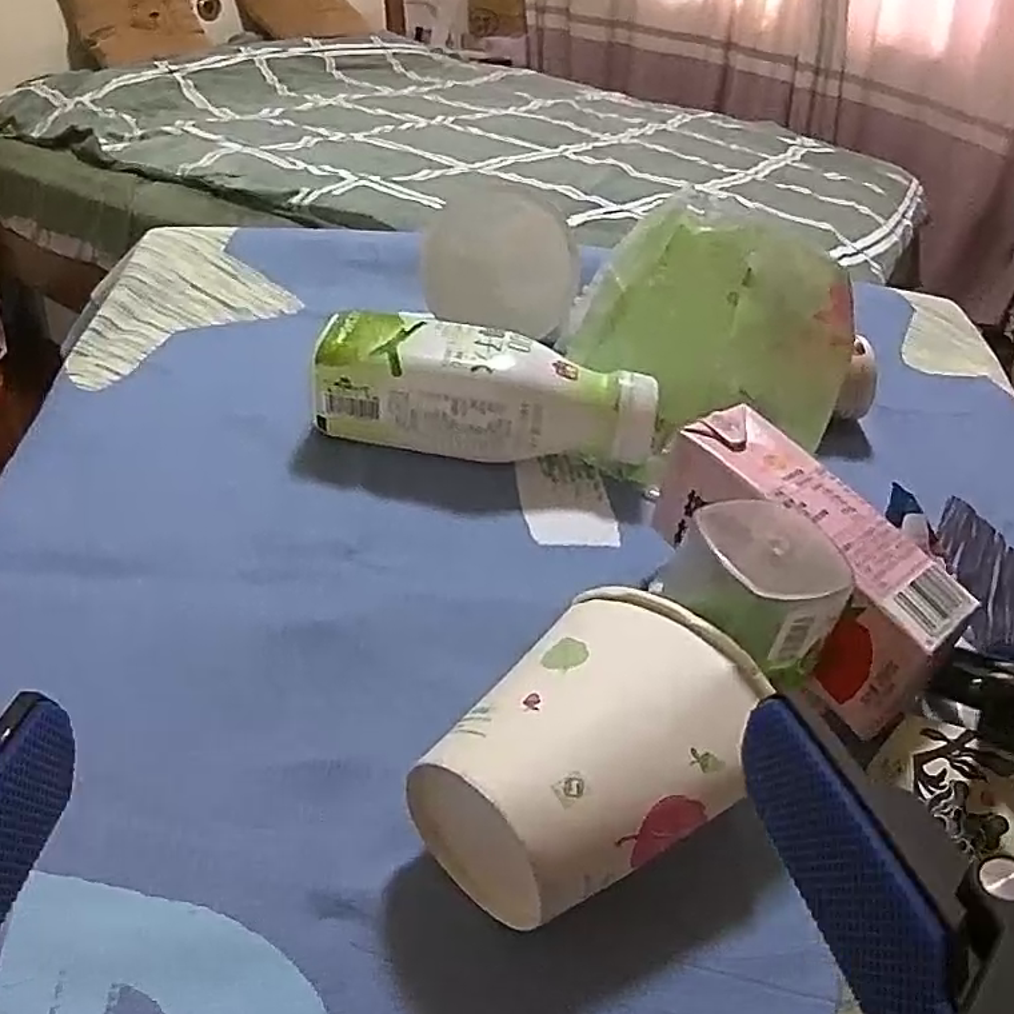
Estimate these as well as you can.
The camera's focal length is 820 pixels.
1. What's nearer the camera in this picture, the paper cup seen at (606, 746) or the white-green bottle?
The paper cup
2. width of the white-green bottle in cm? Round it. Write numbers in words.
Six centimetres
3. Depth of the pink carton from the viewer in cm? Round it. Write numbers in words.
Twenty-two centimetres
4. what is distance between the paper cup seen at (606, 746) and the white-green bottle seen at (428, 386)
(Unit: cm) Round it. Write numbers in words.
Twenty centimetres
